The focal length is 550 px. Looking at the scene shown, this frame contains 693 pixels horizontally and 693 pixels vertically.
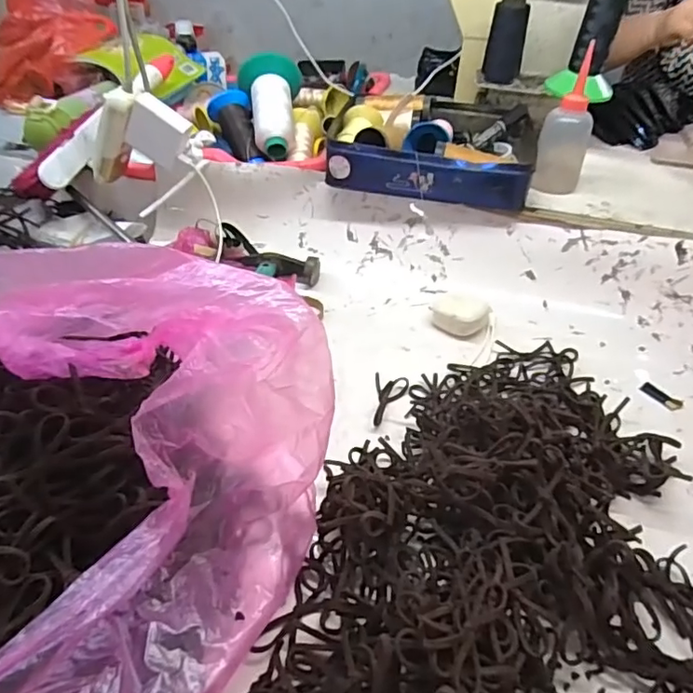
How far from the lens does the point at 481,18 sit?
79.2 centimetres

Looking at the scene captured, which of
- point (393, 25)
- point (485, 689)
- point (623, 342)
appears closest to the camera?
point (485, 689)

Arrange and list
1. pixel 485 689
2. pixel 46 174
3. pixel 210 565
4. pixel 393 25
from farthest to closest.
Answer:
pixel 393 25
pixel 46 174
pixel 210 565
pixel 485 689

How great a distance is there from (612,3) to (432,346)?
0.494 meters

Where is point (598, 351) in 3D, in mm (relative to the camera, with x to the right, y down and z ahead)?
(284, 6, 620)

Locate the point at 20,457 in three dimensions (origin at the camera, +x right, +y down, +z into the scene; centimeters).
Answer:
(-21.3, 7.3, 35.9)

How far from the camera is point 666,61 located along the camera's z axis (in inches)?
38.54

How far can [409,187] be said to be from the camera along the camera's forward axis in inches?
26.16

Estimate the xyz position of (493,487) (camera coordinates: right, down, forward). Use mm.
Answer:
(114, 110, 428)

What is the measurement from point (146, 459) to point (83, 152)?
0.580m

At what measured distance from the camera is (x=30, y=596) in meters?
0.337

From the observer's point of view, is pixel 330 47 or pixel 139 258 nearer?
pixel 139 258

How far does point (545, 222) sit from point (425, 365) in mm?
249

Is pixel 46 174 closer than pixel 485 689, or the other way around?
pixel 485 689

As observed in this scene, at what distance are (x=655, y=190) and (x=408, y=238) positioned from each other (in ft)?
1.102

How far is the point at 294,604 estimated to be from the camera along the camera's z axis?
0.389m

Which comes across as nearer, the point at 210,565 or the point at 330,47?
the point at 210,565

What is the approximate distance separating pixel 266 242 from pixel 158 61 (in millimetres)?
354

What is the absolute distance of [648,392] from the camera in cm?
57.4

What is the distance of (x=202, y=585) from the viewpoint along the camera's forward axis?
35.2cm

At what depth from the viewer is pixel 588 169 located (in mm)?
747

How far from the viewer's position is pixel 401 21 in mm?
1849

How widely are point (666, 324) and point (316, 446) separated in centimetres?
49.6
